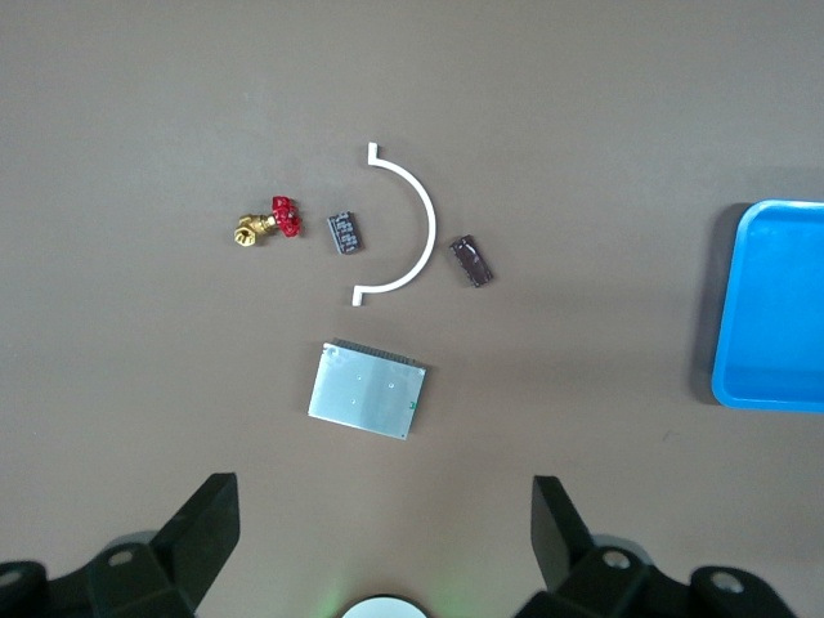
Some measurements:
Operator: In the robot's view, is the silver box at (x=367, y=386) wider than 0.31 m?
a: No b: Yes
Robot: a: No
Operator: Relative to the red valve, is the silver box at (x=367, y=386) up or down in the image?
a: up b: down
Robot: b: down
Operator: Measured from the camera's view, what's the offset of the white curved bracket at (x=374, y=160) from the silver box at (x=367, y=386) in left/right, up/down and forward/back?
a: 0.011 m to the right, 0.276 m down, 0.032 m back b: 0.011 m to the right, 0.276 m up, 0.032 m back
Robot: b: 0.011 m to the right, 0.276 m up, 0.032 m back
